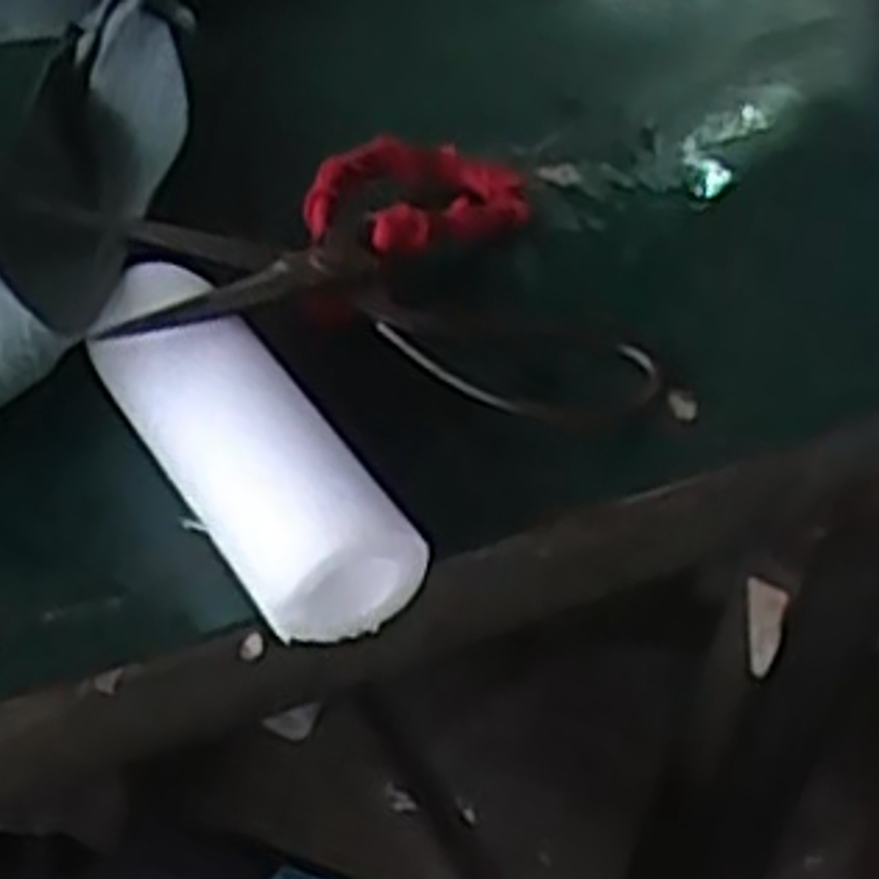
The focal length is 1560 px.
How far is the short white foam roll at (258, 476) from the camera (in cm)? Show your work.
Edges: (110, 297), (382, 626)
Real size ≈ 12.1 cm
Size in pixels = √((382 − 110)² + (626 − 297)²) = 427 px
Depth = focal length × real size / size in pixels = 1560 × 12.1 / 427 = 44.2 cm
